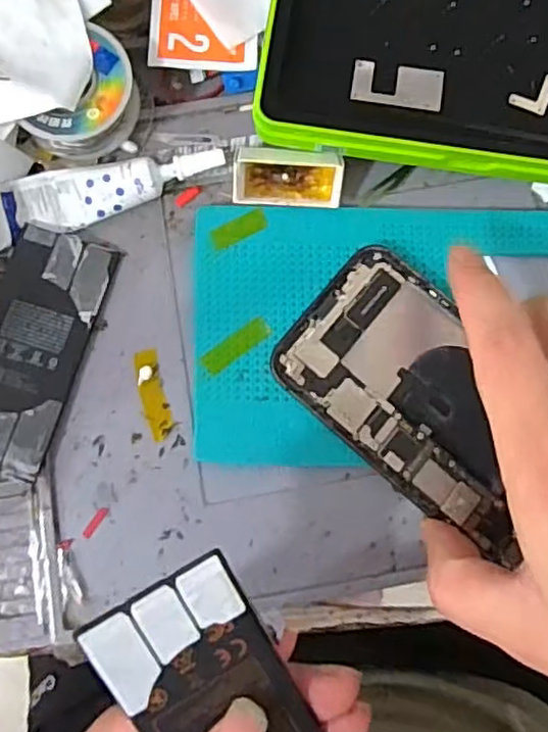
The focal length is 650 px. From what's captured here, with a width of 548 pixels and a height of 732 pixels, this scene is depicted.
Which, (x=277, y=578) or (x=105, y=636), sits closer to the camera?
(x=105, y=636)

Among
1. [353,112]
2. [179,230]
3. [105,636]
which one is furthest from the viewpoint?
[179,230]

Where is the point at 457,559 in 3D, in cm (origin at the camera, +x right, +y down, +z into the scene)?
(6.4, 6.4, 24.7)

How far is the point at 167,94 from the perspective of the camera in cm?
29.5

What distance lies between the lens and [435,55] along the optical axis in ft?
0.889

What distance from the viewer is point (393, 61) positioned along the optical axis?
0.270 m

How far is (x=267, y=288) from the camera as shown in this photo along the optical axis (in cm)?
28.6

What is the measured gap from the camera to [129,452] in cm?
28.5

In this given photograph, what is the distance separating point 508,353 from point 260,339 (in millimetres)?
108

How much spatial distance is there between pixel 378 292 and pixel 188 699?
16.2 centimetres

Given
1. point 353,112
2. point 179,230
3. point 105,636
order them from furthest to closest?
point 179,230 → point 353,112 → point 105,636

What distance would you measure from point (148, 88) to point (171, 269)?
0.089m

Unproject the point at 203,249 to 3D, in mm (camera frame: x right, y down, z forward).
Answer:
(-32, -54, 284)

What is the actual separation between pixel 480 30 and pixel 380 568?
0.235 metres

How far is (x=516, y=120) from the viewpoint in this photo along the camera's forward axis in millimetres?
270

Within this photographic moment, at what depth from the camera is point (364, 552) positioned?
284 mm

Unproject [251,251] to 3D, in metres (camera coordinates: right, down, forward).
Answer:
(-0.010, -0.053, 0.286)

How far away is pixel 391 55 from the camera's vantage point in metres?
0.271

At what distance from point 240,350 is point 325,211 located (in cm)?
7.3

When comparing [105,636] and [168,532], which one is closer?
[105,636]

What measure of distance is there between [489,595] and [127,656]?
119 millimetres

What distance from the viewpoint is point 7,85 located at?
0.804ft
